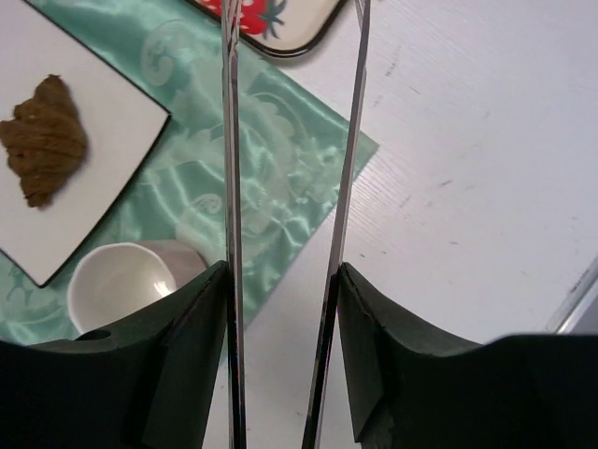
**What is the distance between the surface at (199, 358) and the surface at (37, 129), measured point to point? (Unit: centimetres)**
About 33.1 centimeters.

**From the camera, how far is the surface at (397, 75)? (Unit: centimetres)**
About 36.5 centimeters.

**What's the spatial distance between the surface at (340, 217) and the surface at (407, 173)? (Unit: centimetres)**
About 8.1 centimeters.

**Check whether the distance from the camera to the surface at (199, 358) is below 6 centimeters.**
No.

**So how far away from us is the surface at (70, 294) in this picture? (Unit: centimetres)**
About 26.2 centimeters.

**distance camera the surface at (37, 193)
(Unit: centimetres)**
About 34.8 centimeters.

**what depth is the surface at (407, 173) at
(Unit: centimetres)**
About 36.6 centimeters.

